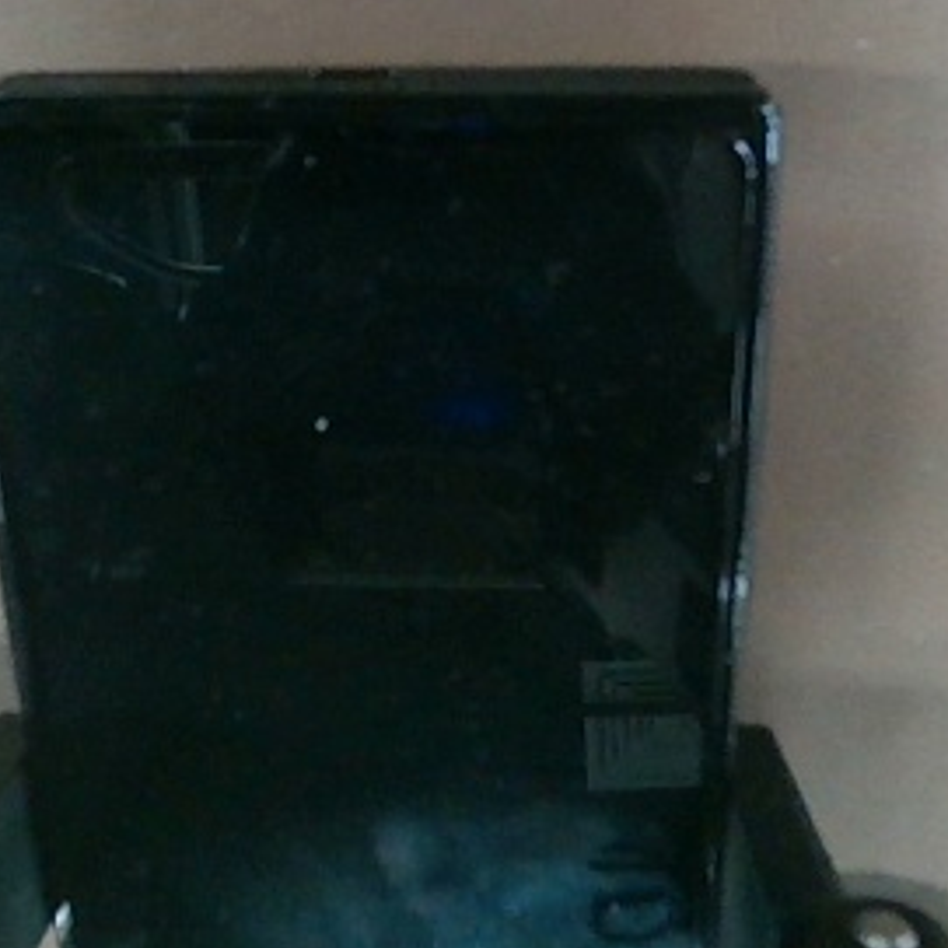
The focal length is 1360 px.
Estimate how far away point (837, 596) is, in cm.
14.3
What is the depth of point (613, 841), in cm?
13.4
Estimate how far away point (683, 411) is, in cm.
12.0
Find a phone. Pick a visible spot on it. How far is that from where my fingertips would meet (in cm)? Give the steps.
Where the fingertips would meet: at (395, 774), depth ≈ 16.4 cm
Phone: at (362, 365), depth ≈ 11.9 cm
Ahead = object depth - fingertip depth = 11.9 - 16.4 = -4.5 cm
Right of the fingertips ≈ 0.0 cm
Down from the fingertips ≈ -5.2 cm
Total distance = √(ahead² + right² + down²) = √((-4.5)² + 0.0² + (-5.2)²) = 6.9 cm
